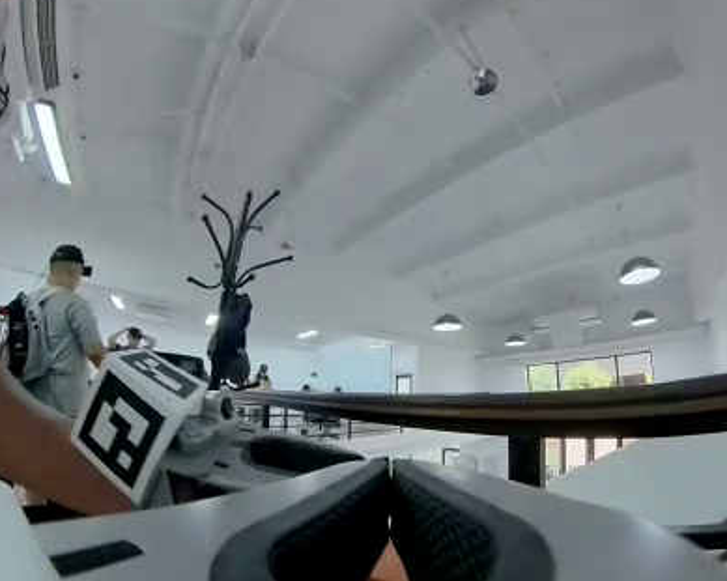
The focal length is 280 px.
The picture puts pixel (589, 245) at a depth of 15 feet.
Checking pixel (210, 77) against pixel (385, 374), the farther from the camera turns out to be pixel (385, 374).
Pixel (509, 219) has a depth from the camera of 15 feet.
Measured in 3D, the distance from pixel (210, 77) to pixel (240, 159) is 4 feet.
